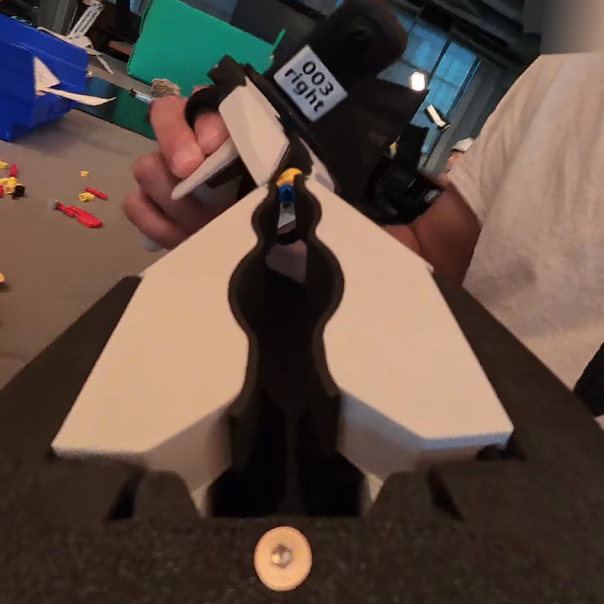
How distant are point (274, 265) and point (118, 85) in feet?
3.06

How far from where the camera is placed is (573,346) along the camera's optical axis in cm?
28.6

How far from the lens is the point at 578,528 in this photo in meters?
0.06

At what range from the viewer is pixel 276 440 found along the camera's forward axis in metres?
0.25

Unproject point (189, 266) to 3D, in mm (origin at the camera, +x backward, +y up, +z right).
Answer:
(-97, 8, -23)

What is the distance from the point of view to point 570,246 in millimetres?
295

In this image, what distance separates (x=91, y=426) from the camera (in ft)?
0.23

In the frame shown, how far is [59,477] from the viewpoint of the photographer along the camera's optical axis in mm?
65

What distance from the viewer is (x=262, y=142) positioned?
167 mm

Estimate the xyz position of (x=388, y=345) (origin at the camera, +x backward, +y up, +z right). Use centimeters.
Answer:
(-8.2, -0.6, 1.4)

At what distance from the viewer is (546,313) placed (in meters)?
0.31

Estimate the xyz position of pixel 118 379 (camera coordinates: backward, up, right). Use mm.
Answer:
(-76, -11, -29)

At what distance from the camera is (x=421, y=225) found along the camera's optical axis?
1.509 feet
